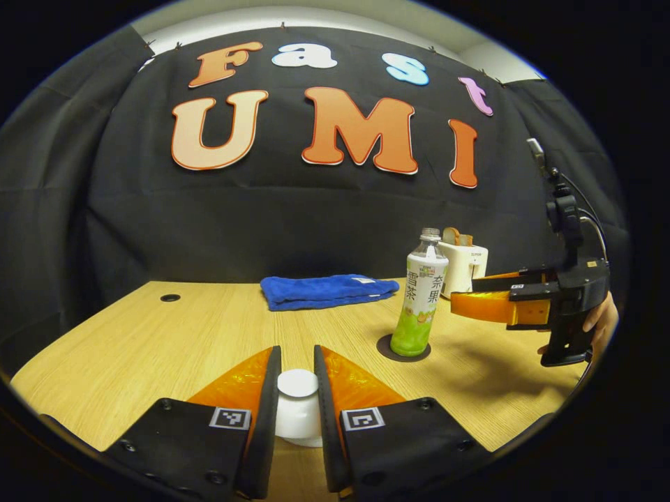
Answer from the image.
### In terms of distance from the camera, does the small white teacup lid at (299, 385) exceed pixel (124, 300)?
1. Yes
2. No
2.

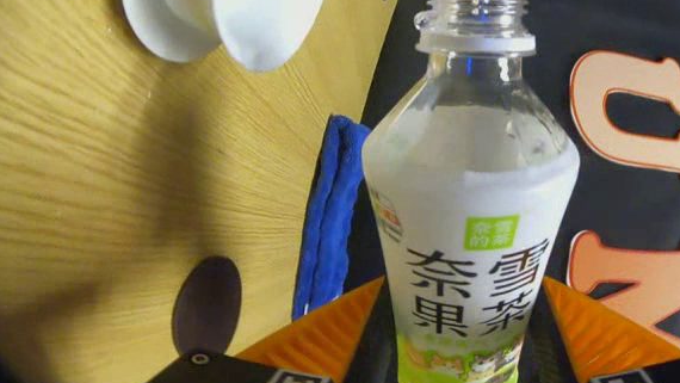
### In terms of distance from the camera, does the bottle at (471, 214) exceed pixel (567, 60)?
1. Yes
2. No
2.

